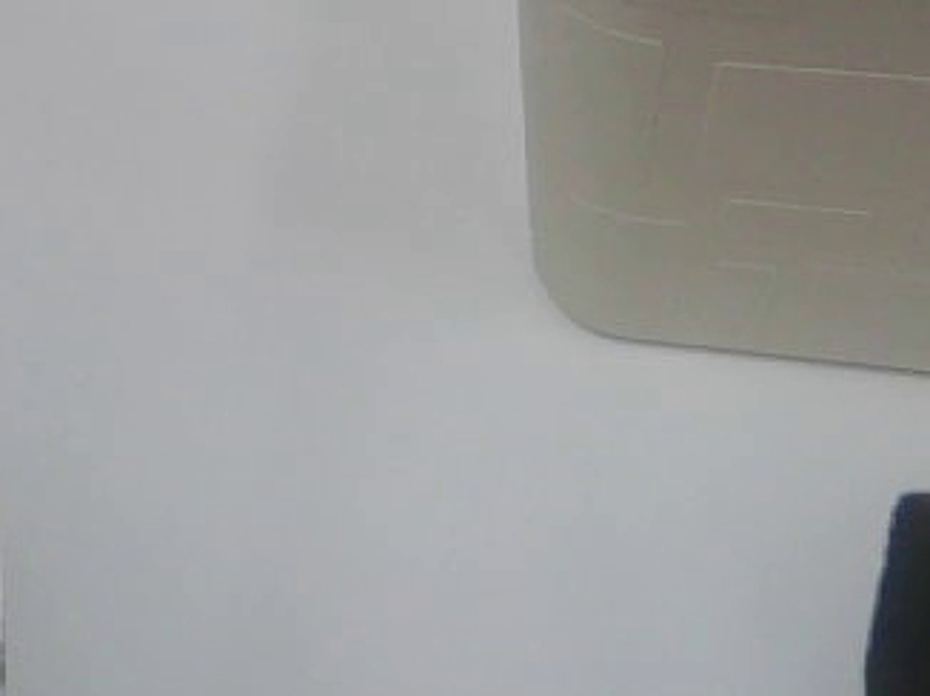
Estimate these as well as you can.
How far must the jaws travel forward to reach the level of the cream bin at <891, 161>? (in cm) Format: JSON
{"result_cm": 20.7}

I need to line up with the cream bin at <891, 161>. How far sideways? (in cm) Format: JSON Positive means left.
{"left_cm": -10.8}

